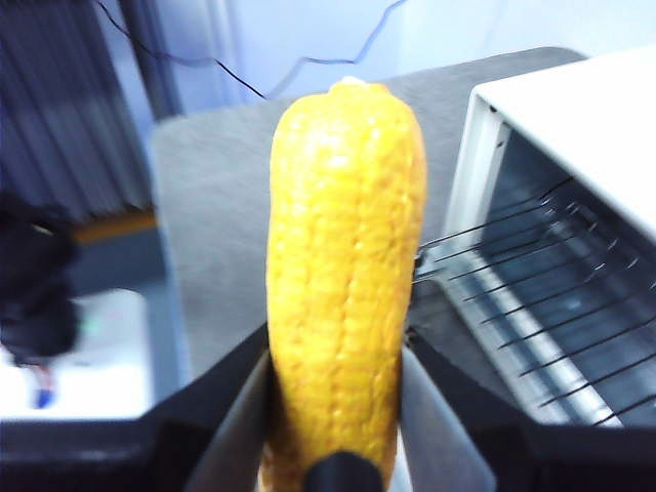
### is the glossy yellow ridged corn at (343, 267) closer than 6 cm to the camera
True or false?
False

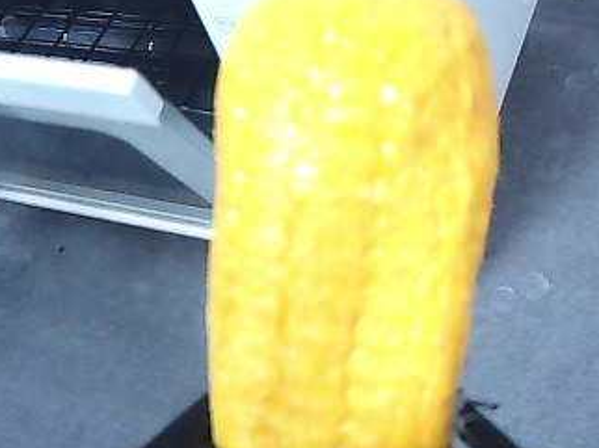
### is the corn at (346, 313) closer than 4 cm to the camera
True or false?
False

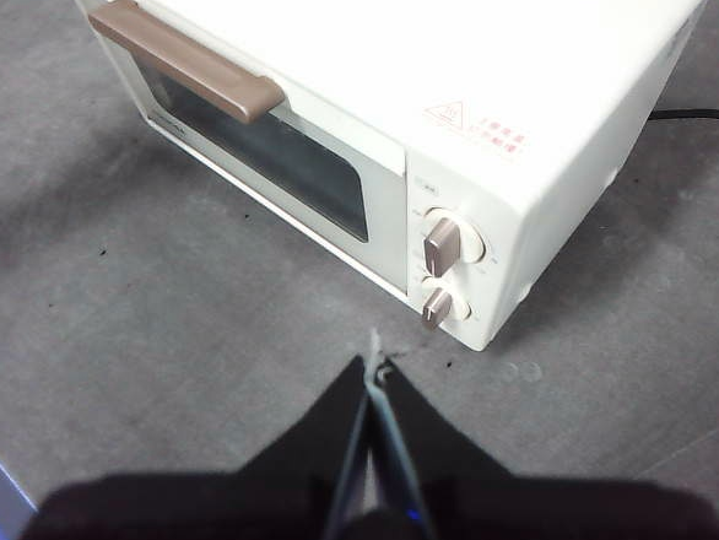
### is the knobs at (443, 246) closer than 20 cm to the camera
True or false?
False

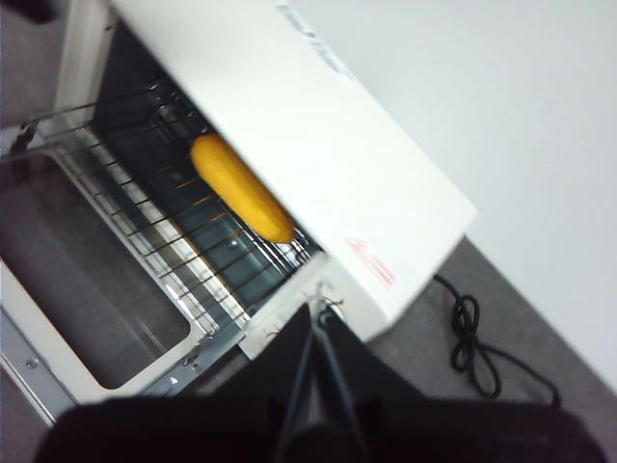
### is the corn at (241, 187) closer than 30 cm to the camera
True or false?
False

